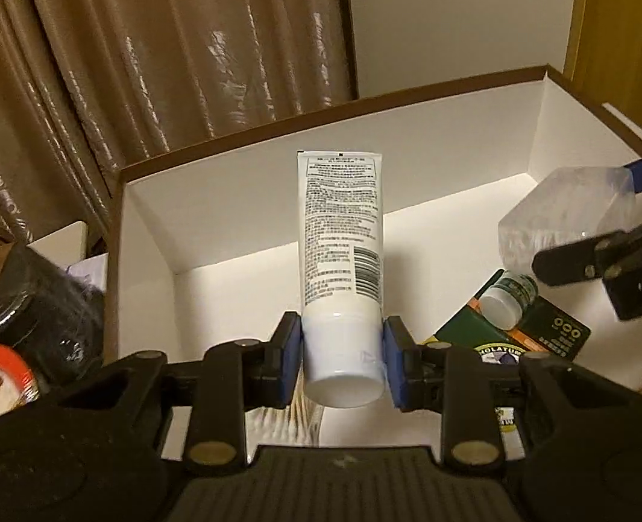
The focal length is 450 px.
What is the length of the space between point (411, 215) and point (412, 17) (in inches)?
24.53

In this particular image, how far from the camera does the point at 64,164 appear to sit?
116.3cm

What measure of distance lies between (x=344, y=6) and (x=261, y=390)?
121.2 cm

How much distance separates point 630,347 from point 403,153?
227 mm

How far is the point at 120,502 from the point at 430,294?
0.297 metres

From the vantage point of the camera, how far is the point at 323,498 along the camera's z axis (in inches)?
2.18

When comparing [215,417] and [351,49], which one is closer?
[215,417]

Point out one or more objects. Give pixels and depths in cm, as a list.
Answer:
- small white-capped bottle (505, 298): 28.1 cm
- white tube (339, 247): 16.8 cm
- dark jar (29, 307): 25.7 cm
- open white box (354, 132): 30.6 cm

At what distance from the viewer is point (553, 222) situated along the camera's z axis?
197 millimetres

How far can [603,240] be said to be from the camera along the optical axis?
15.7cm

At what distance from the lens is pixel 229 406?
3.11 inches

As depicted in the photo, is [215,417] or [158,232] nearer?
[215,417]

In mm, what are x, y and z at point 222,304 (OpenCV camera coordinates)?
(-77, 34, 345)

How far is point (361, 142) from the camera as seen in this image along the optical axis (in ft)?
1.028

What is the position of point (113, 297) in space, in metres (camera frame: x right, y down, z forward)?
(-0.111, 0.021, 0.222)

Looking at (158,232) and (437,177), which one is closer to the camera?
(158,232)

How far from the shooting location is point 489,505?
2.02 inches

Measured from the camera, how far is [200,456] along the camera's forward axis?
6.4cm
